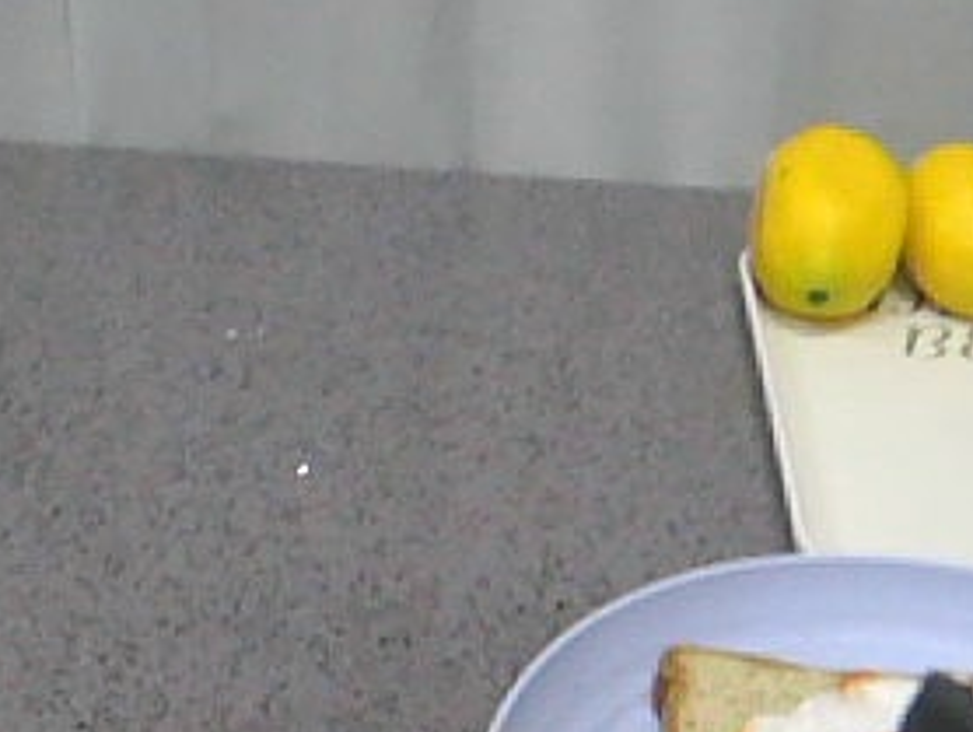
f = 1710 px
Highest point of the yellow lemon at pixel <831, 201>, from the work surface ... 65 mm
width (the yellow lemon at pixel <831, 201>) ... 58 mm
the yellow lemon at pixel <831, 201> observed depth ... 658 mm
